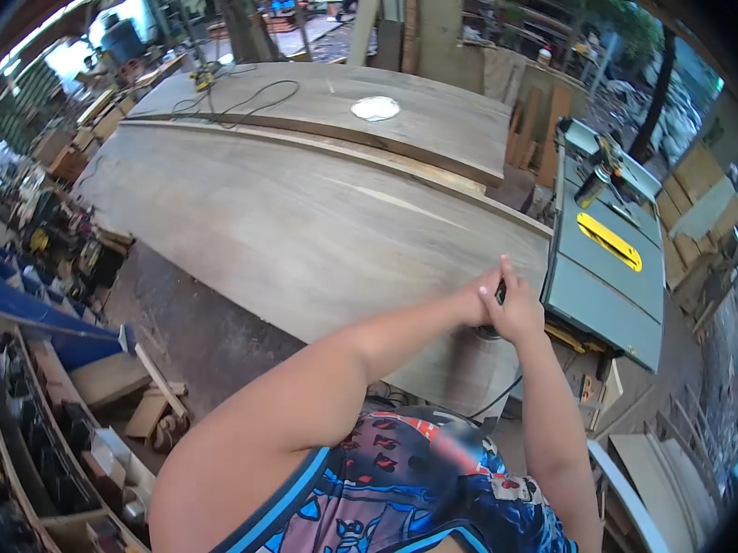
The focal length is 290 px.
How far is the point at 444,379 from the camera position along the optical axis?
0.576 meters

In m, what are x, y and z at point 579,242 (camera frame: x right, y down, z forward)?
(0.659, -0.110, 0.707)

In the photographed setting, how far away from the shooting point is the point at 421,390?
565 millimetres

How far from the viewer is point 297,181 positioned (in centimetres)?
78.7

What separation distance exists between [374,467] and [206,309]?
1.688 m

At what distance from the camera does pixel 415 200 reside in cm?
76.3

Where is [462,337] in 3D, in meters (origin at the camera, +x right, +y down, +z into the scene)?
(0.212, 0.136, 0.606)

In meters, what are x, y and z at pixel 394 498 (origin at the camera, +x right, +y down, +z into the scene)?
(0.021, 0.160, 0.159)

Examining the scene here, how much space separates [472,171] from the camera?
0.766m

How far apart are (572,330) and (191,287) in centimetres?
207.9

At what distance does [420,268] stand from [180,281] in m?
1.745

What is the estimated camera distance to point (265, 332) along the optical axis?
5.141 ft

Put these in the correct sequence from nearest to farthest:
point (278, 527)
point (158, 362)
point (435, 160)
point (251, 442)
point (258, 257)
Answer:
point (278, 527)
point (251, 442)
point (258, 257)
point (435, 160)
point (158, 362)

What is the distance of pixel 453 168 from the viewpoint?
2.565ft

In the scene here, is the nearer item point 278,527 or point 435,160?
point 278,527

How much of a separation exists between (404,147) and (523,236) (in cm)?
44.9

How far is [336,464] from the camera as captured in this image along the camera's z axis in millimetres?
178

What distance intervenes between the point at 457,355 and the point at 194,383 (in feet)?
4.907

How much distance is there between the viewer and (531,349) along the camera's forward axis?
15.52 inches

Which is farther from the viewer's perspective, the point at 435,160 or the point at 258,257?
the point at 435,160

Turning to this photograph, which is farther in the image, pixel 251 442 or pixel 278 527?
pixel 251 442

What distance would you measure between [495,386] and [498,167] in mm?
642

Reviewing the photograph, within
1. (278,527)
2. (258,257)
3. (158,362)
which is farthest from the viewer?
(158,362)
